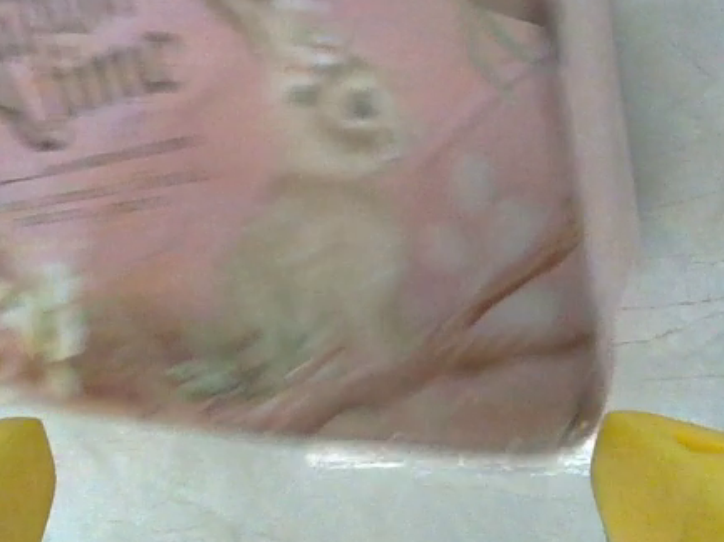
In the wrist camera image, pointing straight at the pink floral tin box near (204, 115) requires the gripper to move up.
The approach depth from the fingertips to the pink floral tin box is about 5.3 centimetres.
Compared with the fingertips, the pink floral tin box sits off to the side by 2.2 centimetres to the left.
